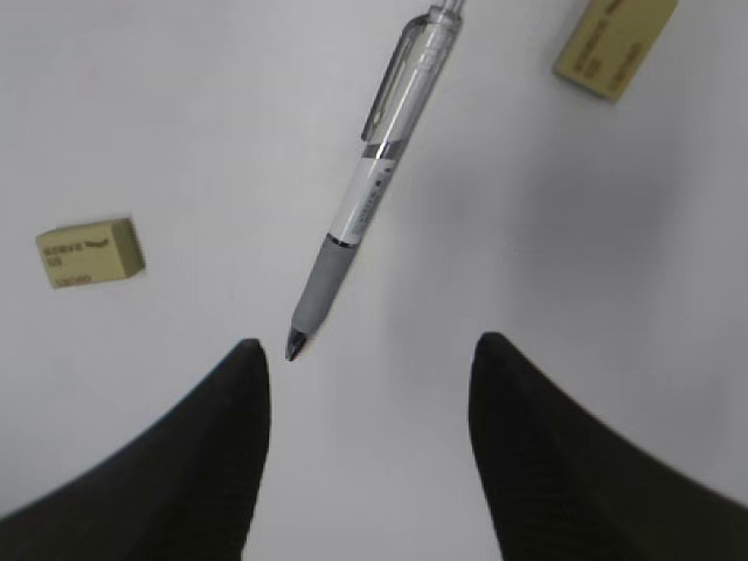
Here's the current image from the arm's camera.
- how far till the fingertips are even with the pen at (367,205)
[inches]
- approx. 3.5 inches
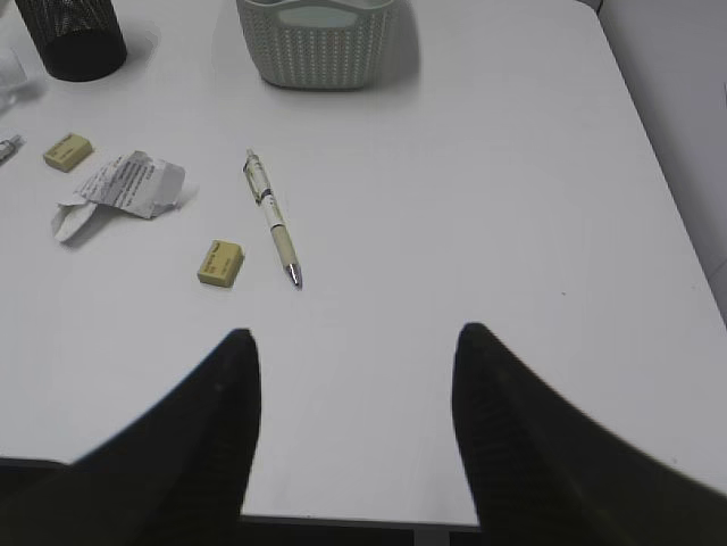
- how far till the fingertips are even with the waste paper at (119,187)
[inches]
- approx. 12.1 inches
